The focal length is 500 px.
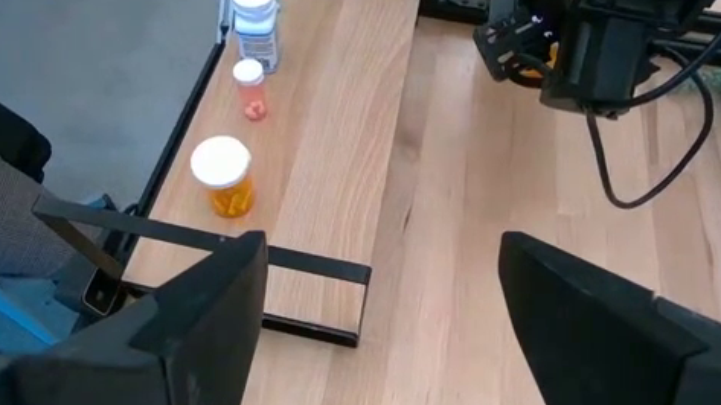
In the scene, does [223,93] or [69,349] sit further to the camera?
[223,93]

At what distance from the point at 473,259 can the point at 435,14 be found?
0.327 meters

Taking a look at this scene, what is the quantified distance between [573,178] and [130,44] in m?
1.726

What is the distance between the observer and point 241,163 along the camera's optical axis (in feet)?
1.231

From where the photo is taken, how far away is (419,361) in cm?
42.6

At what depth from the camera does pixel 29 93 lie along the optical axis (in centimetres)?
161.8

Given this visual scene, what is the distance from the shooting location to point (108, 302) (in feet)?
1.347

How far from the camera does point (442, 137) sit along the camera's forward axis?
53.5 centimetres

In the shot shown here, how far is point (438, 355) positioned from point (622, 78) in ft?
0.851

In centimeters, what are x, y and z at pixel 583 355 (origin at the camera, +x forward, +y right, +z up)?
(8.0, 3.5, -2.4)

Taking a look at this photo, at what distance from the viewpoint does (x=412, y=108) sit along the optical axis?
0.551 m

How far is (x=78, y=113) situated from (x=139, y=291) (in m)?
1.460

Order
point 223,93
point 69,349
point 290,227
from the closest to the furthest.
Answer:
1. point 69,349
2. point 290,227
3. point 223,93

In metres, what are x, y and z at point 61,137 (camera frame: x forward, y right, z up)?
(1.543, -0.980, 0.212)

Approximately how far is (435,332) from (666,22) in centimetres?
29.3

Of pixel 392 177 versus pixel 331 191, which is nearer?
pixel 331 191

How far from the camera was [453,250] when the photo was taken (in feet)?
1.559

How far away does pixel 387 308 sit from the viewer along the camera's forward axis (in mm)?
445

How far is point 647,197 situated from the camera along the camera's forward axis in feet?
1.674

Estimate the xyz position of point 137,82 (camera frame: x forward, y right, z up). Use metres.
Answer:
(1.662, -0.784, 0.421)

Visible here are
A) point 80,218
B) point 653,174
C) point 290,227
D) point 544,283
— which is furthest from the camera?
point 653,174

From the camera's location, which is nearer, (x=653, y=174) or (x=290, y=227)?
(x=290, y=227)

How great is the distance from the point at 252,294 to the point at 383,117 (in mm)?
408
